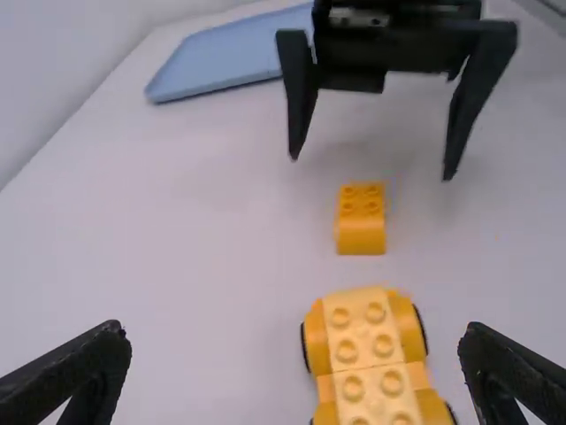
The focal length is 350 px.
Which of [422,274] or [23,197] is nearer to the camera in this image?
[422,274]

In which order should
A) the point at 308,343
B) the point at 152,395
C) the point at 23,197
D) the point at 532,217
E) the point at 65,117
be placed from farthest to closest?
the point at 65,117, the point at 23,197, the point at 532,217, the point at 152,395, the point at 308,343

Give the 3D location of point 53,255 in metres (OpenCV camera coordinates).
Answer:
(-0.216, 0.036, 0.311)

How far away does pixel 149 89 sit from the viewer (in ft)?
1.690

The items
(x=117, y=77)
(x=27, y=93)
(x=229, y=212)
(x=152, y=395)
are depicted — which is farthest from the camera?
(x=117, y=77)

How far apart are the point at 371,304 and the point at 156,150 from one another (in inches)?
13.14

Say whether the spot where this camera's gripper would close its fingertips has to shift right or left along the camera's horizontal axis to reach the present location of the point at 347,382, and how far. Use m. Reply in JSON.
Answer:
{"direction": "right", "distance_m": 0.023}

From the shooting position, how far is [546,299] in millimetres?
189

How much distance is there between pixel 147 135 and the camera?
43.7 centimetres

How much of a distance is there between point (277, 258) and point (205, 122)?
246 millimetres

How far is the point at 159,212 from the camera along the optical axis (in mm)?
319

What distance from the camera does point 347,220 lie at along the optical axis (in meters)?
0.232

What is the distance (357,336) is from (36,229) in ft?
1.142

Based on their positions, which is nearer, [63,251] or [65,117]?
[63,251]

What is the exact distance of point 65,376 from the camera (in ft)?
0.230

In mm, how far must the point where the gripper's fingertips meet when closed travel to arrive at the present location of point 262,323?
129

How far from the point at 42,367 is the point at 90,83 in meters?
0.698

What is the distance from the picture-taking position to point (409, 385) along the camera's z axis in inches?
5.51

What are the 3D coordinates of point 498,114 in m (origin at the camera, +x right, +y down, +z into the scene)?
(0.187, -0.091, 0.309)

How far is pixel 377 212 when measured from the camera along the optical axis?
22.9 cm

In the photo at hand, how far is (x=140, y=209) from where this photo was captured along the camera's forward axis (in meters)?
0.331

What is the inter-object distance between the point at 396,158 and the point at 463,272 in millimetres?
123

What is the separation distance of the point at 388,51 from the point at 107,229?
0.281 m

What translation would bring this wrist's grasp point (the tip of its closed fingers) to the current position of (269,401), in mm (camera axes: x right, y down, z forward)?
(-12, 65, 89)

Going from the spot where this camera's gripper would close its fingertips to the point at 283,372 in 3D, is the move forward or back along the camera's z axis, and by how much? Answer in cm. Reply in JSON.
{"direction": "forward", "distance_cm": 9.9}

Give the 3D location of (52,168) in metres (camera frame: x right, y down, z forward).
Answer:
(-0.302, -0.060, 0.434)

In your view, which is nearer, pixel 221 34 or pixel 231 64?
pixel 231 64
